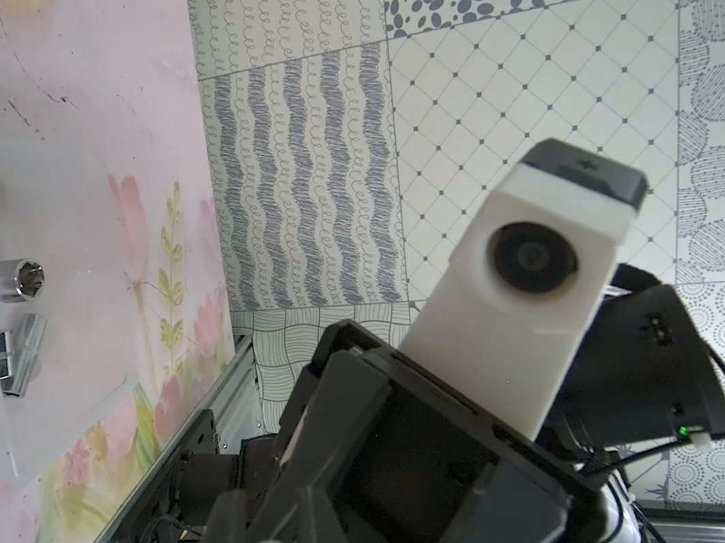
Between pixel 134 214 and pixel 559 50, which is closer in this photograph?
pixel 134 214

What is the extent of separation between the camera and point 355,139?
2.249ft

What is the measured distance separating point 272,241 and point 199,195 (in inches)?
6.73

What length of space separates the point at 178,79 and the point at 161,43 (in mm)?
46

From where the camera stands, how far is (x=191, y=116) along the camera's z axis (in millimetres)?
566

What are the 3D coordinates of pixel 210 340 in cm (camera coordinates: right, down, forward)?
(-20.5, 8.6, 58.6)

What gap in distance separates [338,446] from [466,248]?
0.065 meters

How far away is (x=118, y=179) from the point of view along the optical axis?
388 mm

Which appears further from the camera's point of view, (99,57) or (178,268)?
(178,268)

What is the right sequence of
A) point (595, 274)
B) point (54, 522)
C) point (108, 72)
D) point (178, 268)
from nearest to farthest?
point (595, 274) → point (54, 522) → point (108, 72) → point (178, 268)

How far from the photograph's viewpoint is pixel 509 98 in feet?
2.184

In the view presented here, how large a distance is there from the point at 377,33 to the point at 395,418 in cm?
61.2

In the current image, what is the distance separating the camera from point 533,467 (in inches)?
5.97

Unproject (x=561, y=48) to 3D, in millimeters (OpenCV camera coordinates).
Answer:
(246, -271, 650)

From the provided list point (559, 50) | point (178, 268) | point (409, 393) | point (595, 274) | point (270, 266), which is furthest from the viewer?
point (270, 266)

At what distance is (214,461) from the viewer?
17.38 inches

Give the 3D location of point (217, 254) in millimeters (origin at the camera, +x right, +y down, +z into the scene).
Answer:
(-210, -24, 628)

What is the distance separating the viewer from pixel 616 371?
207 mm

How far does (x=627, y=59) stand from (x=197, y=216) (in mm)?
575

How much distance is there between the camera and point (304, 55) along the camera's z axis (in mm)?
663

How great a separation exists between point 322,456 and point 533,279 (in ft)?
0.241

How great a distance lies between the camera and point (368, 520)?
0.164m

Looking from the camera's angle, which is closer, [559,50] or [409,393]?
[409,393]
